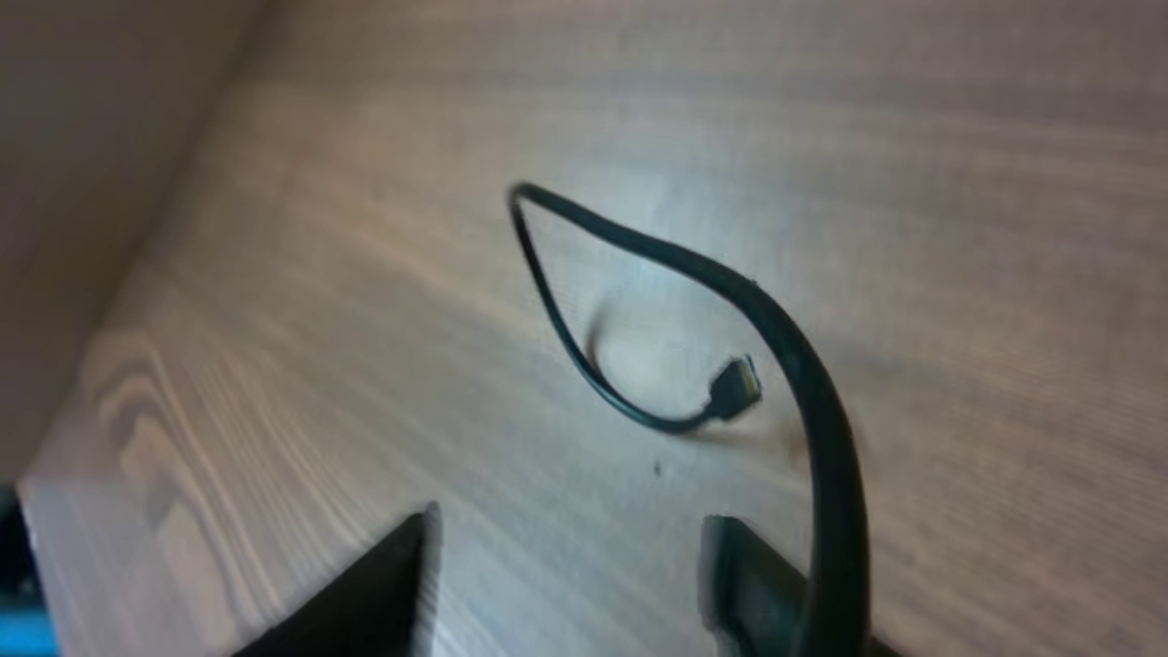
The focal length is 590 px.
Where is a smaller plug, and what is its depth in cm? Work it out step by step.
Pixel: (736, 389)
Edges: (711, 413), (755, 369)
Size in pixels = √((755 − 711)² + (413 − 369)²) = 62 px
Real size ≈ 2.4 cm
Distance from the camera = focal length × real size ÷ size in pixels = 590 × 2.4 ÷ 62 = 22.8 cm
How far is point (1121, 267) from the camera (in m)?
0.179
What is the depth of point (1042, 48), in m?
0.209
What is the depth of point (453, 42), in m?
0.423
